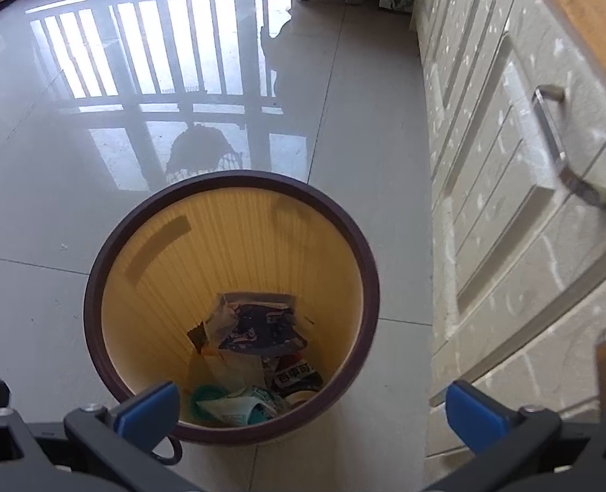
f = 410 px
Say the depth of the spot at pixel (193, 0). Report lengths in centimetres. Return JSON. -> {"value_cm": 122.4}
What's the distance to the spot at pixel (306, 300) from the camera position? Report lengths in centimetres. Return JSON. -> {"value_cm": 50.2}
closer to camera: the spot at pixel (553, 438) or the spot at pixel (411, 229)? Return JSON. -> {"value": "spot at pixel (553, 438)"}
